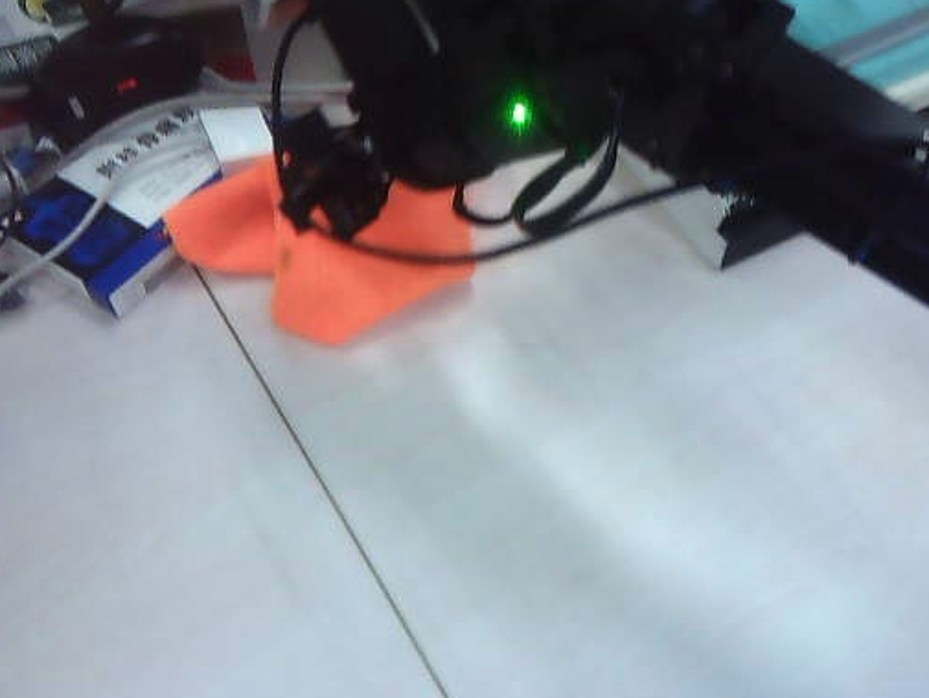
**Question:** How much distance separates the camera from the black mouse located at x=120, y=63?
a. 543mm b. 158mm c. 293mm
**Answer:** a. 543mm

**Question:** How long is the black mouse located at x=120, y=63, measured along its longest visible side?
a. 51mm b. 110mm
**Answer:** b. 110mm

